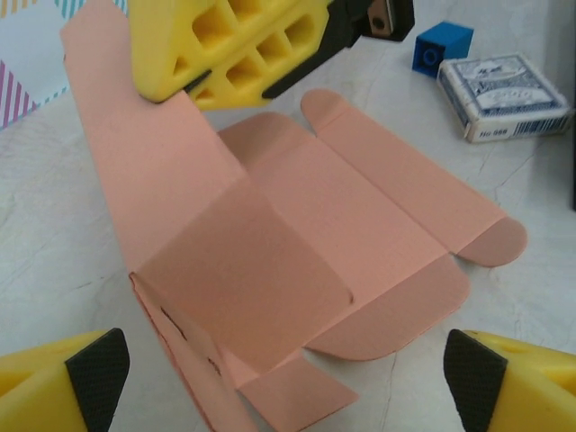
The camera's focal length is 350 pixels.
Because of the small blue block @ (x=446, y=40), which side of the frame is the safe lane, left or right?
left
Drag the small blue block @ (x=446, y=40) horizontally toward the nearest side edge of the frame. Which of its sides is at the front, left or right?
right
